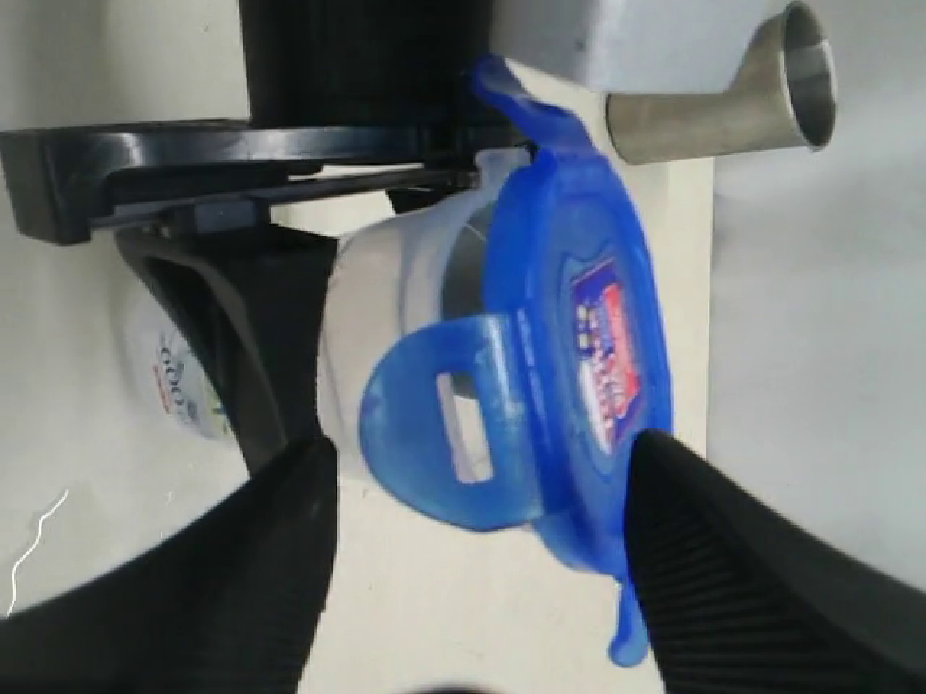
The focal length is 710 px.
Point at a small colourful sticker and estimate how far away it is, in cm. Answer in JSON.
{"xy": [609, 375], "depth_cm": 14.3}
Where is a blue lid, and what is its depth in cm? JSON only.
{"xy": [565, 360], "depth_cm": 12.5}
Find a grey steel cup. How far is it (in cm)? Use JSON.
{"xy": [779, 101], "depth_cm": 41.1}
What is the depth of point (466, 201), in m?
0.150
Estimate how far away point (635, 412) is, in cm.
15.1
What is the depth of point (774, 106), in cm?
41.3
